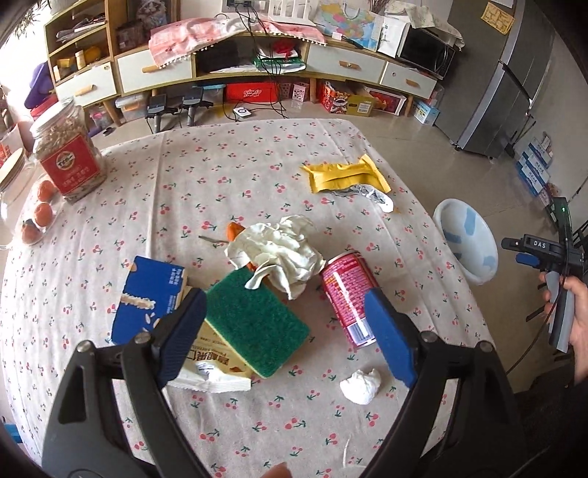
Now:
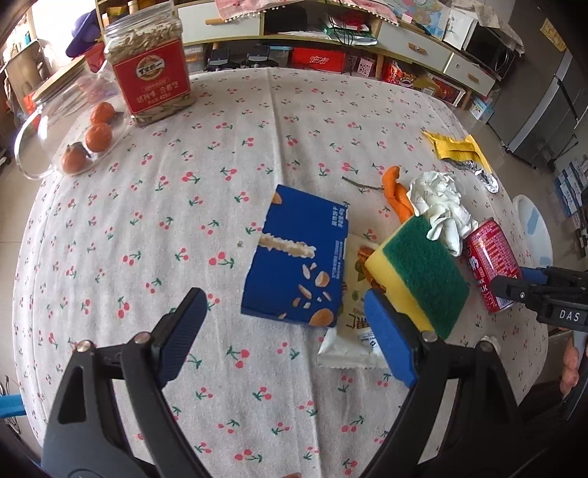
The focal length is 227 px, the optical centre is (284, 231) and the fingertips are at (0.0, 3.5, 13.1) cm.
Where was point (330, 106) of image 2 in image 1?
[207, 164]
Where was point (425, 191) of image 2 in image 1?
[248, 244]
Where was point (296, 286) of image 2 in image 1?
[141, 329]
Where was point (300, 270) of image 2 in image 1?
[144, 318]
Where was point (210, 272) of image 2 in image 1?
[107, 318]
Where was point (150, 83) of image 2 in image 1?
[69, 171]
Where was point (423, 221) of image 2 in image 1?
[245, 272]
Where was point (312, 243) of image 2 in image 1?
[153, 299]
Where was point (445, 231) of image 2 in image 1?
[275, 277]
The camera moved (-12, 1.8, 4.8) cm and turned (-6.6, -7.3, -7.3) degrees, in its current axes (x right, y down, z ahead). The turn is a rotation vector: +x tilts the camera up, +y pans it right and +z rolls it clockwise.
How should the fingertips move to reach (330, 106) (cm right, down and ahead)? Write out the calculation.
In image 1: (207, 164)
Lens distortion: too large to triangulate
Estimated depth ≈ 26.2 cm
Right of the camera ≈ 6.0 cm
Down from the camera ≈ -16.4 cm
From the fingertips = (right, down, depth) - fingertips = (6.0, -16.4, 26.2) - (0.0, 3.5, 13.1) = (6.0, -19.9, 13.1) cm
Between the fingers? no
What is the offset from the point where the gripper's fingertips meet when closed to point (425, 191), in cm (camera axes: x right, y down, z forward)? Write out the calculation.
In image 1: (248, 244)
Lens distortion: too large to triangulate
Estimated depth ≈ 15.4 cm
Right of the camera ≈ 11.2 cm
Down from the camera ≈ -3.2 cm
From the fingertips = (right, down, depth) - fingertips = (11.2, -3.2, 15.4) - (0.0, 3.5, 13.1) = (11.2, -6.7, 2.3) cm
Between the fingers? no
